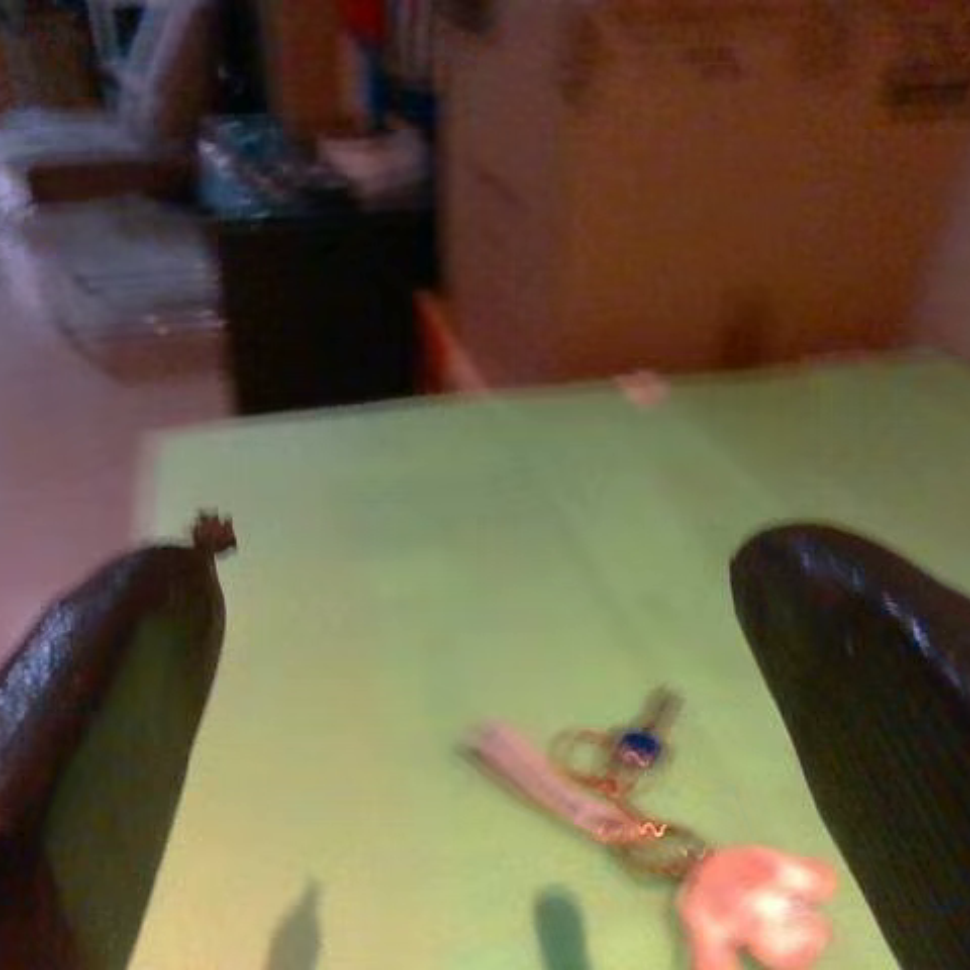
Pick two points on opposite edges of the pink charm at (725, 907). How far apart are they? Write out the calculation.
Actual size ≈ 4.0 cm
Edges: (677, 907), (813, 907)
Size in the image = 813 - 677 = 136 px
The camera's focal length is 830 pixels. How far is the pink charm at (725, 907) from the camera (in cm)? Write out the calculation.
Distance = focal length · actual size / size in the image = 830 · 4.0 / 136 = 24.4 cm
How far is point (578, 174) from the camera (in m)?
0.565
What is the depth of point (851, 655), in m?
0.078
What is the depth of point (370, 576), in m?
0.426
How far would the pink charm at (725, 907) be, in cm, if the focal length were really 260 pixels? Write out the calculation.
Distance = focal length · actual size / size in the image = 260 · 4.0 / 136 = 7.6 cm
